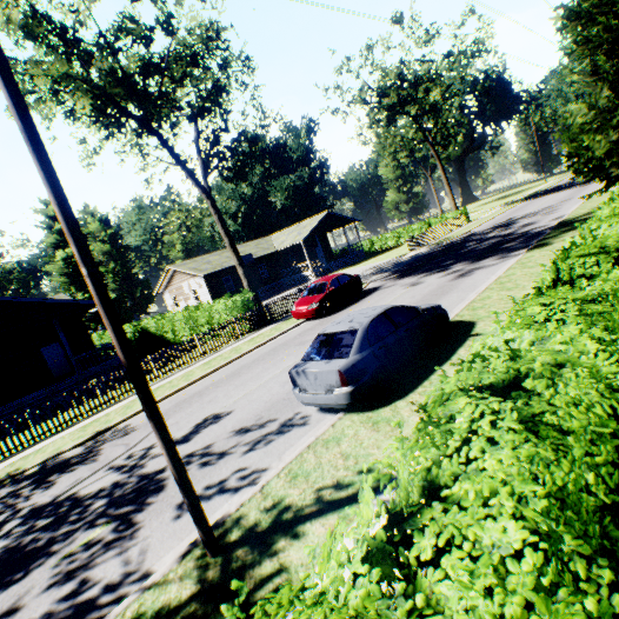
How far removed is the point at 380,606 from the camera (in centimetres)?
165

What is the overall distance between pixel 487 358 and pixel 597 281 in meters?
2.50

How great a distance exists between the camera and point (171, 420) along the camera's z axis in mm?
11318

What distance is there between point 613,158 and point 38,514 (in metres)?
24.6

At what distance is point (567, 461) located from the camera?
2067 mm

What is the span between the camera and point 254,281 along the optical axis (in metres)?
42.0

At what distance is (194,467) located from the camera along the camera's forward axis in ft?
25.7

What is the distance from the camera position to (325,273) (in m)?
44.9

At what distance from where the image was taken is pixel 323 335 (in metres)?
8.68

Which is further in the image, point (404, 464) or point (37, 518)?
point (37, 518)

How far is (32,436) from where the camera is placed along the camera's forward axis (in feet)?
45.8

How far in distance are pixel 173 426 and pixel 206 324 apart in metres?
13.1

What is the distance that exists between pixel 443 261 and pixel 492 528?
895 inches

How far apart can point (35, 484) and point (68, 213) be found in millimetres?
9346

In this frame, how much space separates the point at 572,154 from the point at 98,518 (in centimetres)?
2359

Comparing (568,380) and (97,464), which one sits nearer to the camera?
(568,380)

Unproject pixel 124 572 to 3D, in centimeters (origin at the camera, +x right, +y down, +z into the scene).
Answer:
(-271, 384, 540)

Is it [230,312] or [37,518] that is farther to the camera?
[230,312]

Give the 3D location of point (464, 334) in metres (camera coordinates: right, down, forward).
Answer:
(3.95, 0.65, 9.75)

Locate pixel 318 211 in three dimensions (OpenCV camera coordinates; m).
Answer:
(1.31, -15.71, 60.38)

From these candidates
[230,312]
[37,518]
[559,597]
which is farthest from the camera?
[230,312]

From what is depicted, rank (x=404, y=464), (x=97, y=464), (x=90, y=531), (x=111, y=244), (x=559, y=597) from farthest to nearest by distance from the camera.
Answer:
(x=111, y=244) > (x=97, y=464) > (x=90, y=531) > (x=404, y=464) > (x=559, y=597)

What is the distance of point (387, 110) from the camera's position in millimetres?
42740
